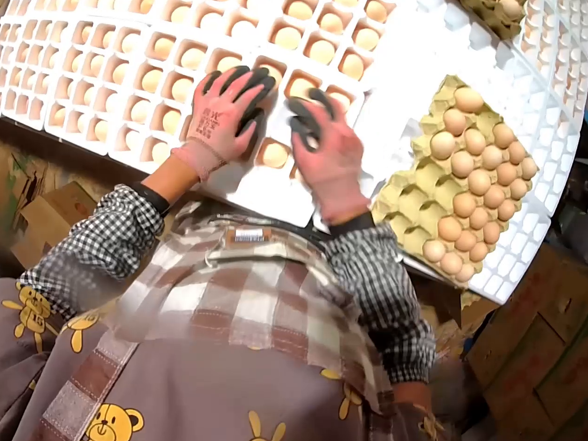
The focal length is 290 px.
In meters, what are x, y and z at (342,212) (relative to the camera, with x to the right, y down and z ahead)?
(0.058, -0.010, 0.337)

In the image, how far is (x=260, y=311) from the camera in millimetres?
185

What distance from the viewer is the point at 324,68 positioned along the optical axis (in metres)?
0.384

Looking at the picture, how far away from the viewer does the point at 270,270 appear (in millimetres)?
240

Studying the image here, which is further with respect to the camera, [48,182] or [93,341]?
[48,182]

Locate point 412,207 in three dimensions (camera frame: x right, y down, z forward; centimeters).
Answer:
(19.0, -2.0, 43.0)

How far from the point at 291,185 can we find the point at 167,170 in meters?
0.187

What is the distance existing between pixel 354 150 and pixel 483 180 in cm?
25.2

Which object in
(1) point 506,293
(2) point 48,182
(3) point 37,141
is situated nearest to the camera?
(1) point 506,293

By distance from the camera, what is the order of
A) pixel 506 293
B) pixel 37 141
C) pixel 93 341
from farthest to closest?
pixel 37 141 > pixel 506 293 > pixel 93 341

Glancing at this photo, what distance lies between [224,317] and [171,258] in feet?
0.315

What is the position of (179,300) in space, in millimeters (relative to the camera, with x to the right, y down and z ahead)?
(-75, 53, 173)

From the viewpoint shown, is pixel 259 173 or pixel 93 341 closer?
pixel 93 341

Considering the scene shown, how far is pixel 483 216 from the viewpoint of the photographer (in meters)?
0.427

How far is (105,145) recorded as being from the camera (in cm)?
40.0

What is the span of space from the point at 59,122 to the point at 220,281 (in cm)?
48.1

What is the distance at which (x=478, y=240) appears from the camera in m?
0.445

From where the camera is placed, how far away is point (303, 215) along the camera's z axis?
45.4cm

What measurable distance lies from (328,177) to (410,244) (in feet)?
0.744

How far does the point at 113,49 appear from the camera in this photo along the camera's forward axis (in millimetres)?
347

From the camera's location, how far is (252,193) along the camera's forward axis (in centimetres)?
44.0

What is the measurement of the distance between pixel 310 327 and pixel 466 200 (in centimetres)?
37.0

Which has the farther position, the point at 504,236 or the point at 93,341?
the point at 504,236
